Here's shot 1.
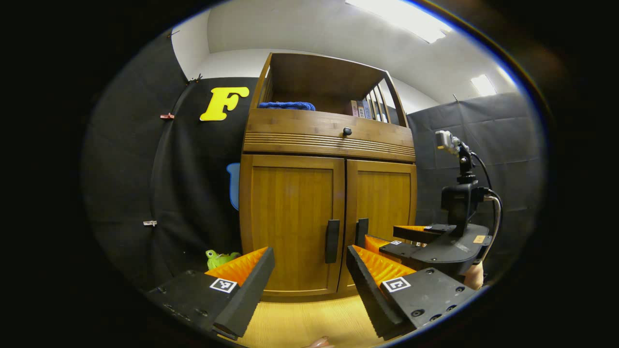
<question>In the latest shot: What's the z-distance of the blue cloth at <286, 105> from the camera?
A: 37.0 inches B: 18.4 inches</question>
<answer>B</answer>
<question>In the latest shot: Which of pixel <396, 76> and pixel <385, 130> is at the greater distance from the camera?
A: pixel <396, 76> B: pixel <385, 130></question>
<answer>A</answer>
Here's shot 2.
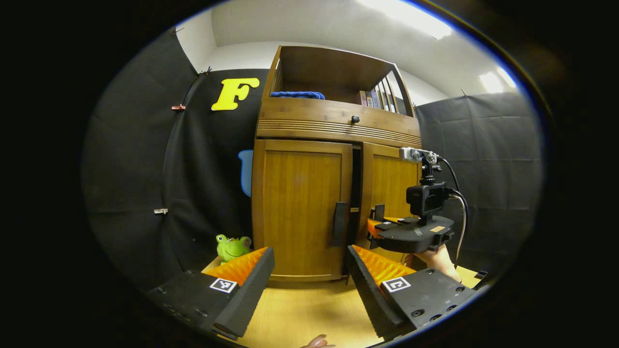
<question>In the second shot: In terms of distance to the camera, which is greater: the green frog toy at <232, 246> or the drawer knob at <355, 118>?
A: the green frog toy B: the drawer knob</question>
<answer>A</answer>
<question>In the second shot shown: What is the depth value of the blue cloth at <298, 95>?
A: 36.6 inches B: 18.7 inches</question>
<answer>B</answer>
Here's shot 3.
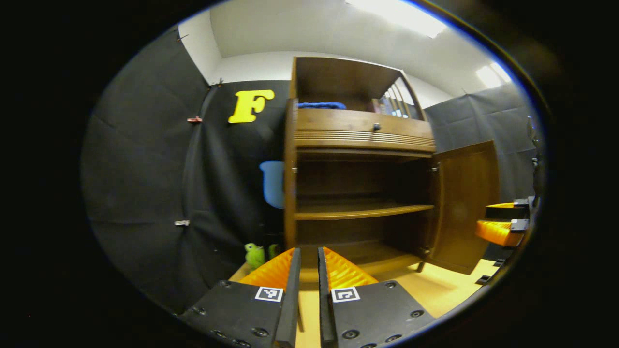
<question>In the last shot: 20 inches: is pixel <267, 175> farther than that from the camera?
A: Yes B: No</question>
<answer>A</answer>
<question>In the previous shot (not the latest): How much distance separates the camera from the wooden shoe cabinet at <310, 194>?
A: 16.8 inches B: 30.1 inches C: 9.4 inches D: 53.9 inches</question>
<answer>A</answer>
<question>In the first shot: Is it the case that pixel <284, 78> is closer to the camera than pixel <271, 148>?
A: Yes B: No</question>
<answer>B</answer>
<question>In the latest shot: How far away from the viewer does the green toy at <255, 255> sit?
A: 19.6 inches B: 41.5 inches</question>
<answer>A</answer>
